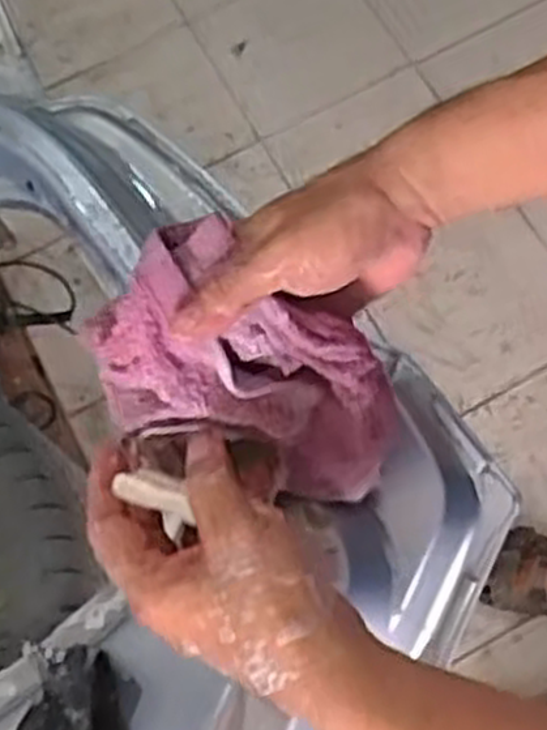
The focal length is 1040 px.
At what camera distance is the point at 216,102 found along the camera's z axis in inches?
70.36

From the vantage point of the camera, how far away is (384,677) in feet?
1.423

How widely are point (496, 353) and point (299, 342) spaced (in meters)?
1.092

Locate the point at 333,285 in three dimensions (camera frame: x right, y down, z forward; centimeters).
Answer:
(2.9, -3.8, 49.1)

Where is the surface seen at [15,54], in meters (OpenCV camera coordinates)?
(-0.187, -0.227, 0.776)

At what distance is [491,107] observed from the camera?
1.556 ft

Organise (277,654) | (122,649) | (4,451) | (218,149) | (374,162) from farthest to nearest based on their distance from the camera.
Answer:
(218,149) > (4,451) > (122,649) > (374,162) > (277,654)

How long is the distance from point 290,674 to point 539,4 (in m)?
1.702

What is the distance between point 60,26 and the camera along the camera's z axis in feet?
6.356

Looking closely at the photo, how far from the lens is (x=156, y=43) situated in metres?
1.825

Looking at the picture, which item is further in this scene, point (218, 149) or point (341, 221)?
point (218, 149)

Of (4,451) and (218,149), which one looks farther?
(218,149)

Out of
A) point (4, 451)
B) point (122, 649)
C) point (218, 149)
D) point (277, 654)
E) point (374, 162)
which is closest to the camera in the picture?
point (277, 654)

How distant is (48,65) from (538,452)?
1097mm

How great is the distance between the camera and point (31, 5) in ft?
6.459

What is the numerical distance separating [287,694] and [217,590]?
53 mm

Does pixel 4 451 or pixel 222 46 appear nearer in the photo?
pixel 4 451

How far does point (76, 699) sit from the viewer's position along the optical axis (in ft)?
1.732

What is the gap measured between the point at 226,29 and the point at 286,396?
1456 mm

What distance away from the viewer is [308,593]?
447 mm

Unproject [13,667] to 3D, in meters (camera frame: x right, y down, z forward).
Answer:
(-0.151, 0.177, 0.634)

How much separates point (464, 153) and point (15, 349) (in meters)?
1.117

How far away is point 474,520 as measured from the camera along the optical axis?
568mm
